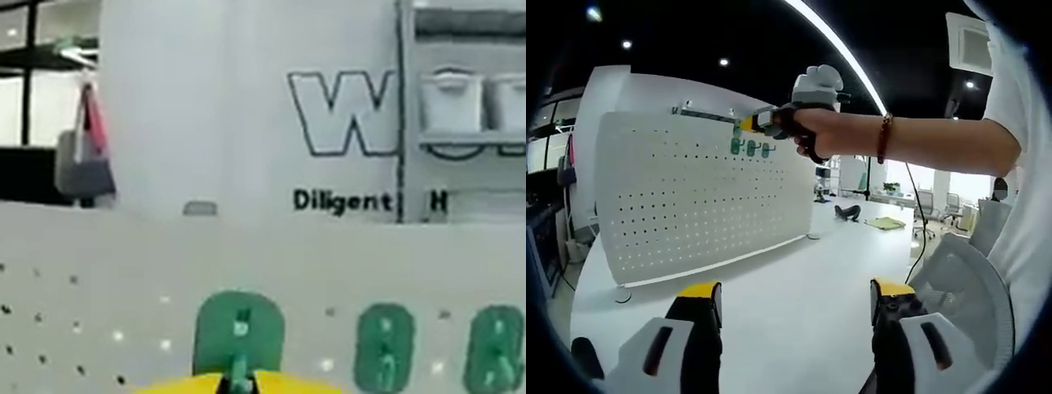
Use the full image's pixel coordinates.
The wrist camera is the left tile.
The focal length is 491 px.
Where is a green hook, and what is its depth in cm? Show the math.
Location: (240, 342)
Edges: (195, 336), (283, 336)
Size in pixels = 283 - 195 = 88 px
Real size: about 2.4 cm
Distance from the camera = focal length * real size / size in pixels = 491 * 2.4 / 88 = 13.4 cm
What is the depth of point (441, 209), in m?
2.404
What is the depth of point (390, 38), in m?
2.526
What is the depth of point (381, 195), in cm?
252.8
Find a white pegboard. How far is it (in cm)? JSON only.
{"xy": [45, 318], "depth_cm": 24.2}
